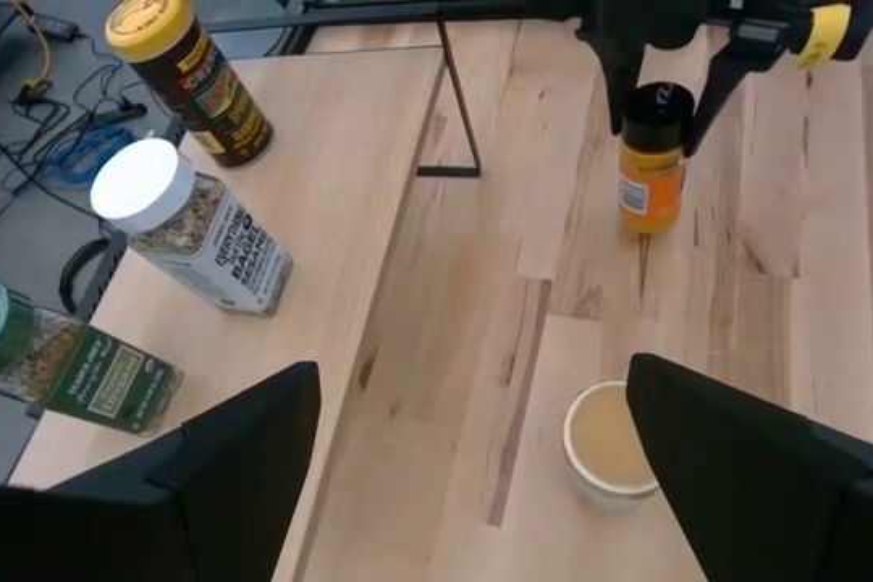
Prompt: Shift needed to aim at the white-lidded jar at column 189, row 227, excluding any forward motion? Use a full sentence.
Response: To line the gripper up with the white-lidded jar at column 189, row 227, it should move 12.1 centimeters to the left and 0.3 centimeters up.

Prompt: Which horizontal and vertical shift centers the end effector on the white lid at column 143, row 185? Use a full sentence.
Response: The sideways and vertical offset from the gripper's axis to the white lid at column 143, row 185 is 13.4 centimeters to the left and 2.3 centimeters up.

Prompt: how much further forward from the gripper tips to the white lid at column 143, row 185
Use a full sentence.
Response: The forward offset of the white lid at column 143, row 185 from the gripper's fingertips along the tool axis is 13.4 centimeters.

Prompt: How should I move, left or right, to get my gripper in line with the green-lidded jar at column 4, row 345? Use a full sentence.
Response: With respect to the fingers, the green-lidded jar at column 4, row 345 is located on the left.

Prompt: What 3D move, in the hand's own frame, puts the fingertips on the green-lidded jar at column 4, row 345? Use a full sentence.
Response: Measured from the fingertips in the gripper frame, the green-lidded jar at column 4, row 345 lies 18.5 centimeters to the left, 3.7 centimeters down and 9.8 centimeters forward.

